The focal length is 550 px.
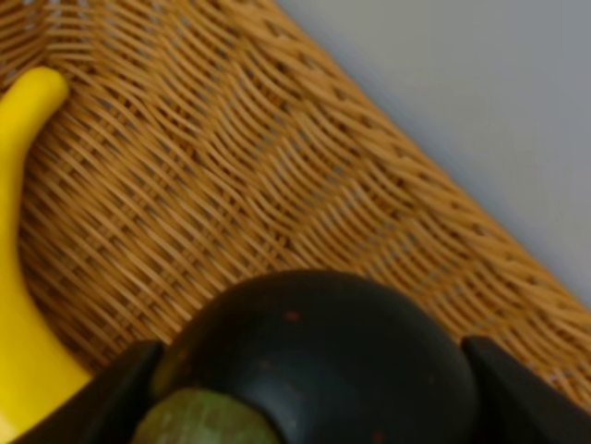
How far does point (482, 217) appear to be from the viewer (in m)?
0.177

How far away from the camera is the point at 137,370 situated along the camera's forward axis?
4.13 inches

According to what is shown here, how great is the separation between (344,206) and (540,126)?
0.212 ft

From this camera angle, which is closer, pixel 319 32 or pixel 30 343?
pixel 30 343

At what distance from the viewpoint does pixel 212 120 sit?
197 millimetres

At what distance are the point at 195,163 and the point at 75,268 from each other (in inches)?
2.20

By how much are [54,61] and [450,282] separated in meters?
0.155

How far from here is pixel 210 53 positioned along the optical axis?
0.181 meters

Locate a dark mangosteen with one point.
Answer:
(324,356)

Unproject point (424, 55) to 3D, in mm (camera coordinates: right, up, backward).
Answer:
(39, 52, -170)

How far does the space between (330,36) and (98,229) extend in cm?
10.3

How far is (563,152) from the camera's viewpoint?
0.544ft

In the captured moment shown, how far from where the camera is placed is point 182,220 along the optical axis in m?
0.205

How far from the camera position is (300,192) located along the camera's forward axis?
7.68 inches

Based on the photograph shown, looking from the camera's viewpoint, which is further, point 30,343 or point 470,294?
point 470,294

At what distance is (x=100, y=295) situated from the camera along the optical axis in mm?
193

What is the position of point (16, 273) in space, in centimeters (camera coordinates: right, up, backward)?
(-7.6, -1.3, -15.3)
